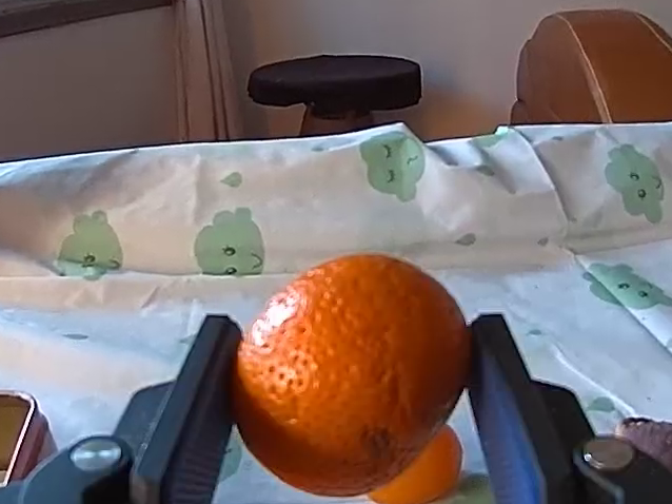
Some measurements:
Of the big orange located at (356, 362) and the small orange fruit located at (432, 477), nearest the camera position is the big orange.
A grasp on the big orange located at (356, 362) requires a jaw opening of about 3.4cm.
